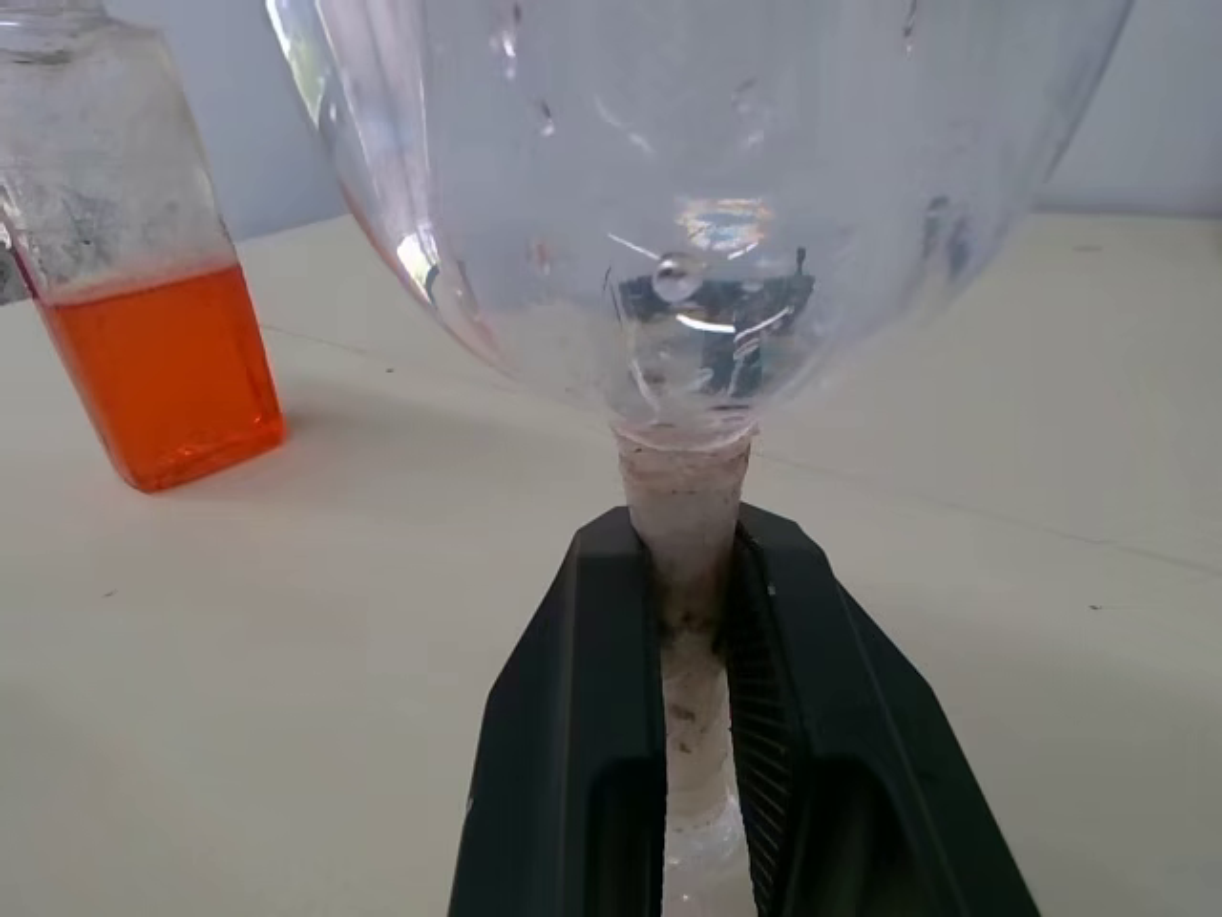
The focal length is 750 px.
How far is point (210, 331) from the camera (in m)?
0.242
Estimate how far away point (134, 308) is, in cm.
22.4
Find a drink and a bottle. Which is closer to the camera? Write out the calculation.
Drink: pixel (167, 363), depth ≈ 23.6 cm
Bottle: pixel (107, 205), depth ≈ 21.2 cm
Depths: 21.2 < 23.6
Answer: bottle
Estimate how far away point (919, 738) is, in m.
0.061
